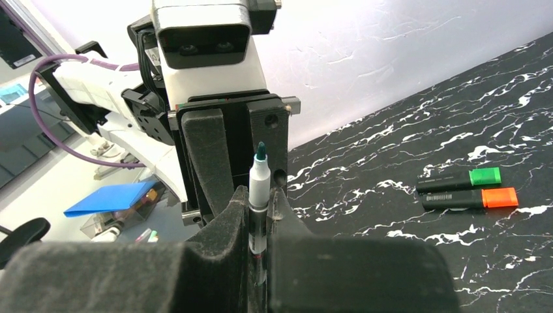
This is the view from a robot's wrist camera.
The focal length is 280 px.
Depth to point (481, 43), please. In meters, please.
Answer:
0.627 m
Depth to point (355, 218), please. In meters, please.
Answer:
0.462 m
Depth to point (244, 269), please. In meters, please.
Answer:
0.083 m
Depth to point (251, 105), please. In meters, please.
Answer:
0.156 m
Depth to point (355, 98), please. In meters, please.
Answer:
0.696 m
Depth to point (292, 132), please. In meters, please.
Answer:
0.745 m
